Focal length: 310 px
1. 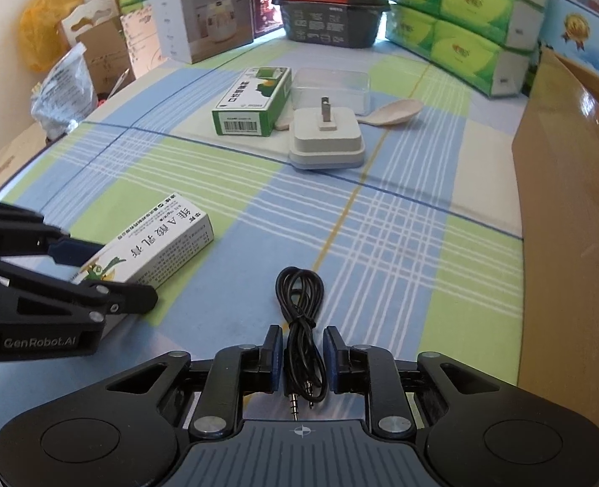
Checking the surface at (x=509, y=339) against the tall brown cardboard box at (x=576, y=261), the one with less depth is the tall brown cardboard box at (x=576, y=261).
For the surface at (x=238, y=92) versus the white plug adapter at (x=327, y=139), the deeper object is the surface at (x=238, y=92).
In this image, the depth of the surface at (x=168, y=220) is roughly 0.212 m.
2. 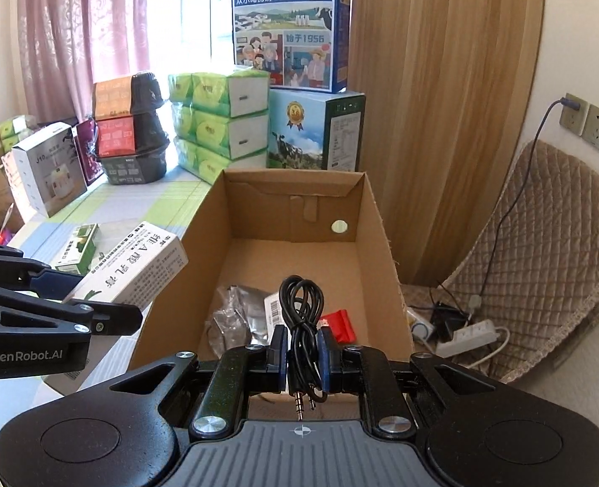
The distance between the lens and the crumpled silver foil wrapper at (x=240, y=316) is 0.337 m.
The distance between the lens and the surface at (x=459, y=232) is 0.951 m.
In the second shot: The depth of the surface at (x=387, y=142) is 0.779 m.
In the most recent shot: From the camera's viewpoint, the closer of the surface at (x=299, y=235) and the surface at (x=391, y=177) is the surface at (x=299, y=235).
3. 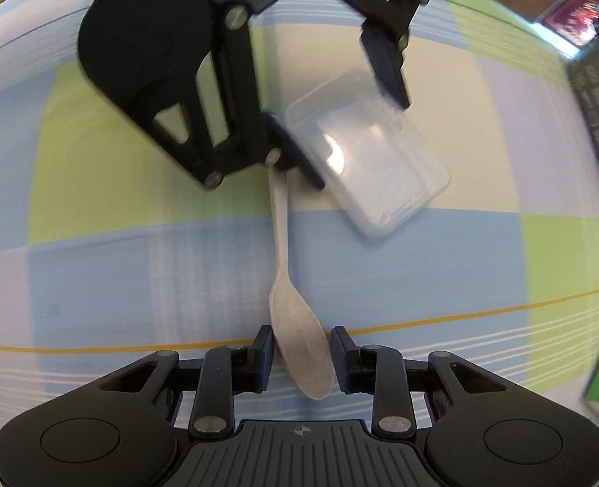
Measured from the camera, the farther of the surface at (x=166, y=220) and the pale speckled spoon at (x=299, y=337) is the surface at (x=166, y=220).
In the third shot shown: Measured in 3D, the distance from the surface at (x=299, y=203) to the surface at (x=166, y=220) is 0.067 m.
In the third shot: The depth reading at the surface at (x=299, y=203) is 0.159 m.
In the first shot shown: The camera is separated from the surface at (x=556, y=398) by 0.105 m.
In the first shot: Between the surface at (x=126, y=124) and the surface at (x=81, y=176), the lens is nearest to the surface at (x=81, y=176).
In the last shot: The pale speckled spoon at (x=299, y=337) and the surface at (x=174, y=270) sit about 0.069 m from each other.
